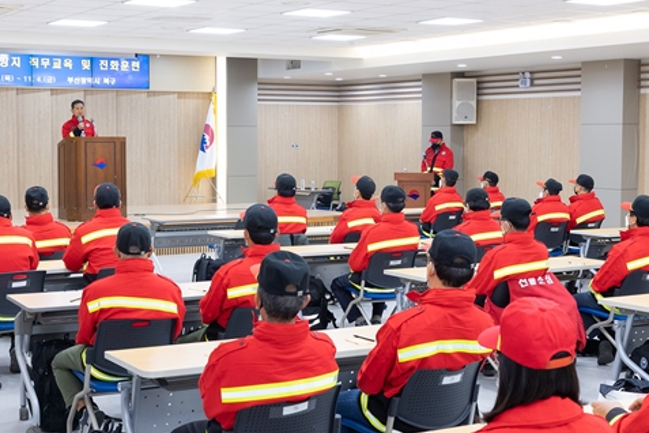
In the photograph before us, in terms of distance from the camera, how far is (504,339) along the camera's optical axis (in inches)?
90.9

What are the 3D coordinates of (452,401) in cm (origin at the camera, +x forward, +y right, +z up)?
(413, 54, -78)

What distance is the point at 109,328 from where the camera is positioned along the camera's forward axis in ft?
15.8

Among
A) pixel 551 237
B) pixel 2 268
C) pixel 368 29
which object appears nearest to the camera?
pixel 2 268

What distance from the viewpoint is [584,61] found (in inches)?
609

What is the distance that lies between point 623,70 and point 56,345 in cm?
1137

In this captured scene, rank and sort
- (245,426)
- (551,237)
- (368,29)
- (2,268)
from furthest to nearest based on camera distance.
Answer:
(368,29) > (551,237) > (2,268) > (245,426)

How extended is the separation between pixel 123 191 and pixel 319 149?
8447mm

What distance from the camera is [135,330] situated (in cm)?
490

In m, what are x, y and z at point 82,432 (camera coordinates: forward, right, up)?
(5.66, -1.40, -1.24)

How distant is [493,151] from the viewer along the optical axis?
18.3 meters

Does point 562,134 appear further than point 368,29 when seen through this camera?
Yes

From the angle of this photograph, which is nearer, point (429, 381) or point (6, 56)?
point (429, 381)

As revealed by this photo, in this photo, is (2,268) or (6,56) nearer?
(2,268)

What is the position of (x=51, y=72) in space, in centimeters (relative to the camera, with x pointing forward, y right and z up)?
(1608, -449, 236)

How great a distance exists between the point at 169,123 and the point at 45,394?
1197cm

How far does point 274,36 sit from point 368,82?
717 cm

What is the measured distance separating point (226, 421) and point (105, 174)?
11.0m

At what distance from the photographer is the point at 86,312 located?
4.84m

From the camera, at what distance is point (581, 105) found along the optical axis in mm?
15725

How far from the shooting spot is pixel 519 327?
7.46ft

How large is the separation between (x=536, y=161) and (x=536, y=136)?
435mm

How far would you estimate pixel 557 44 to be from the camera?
13.7m
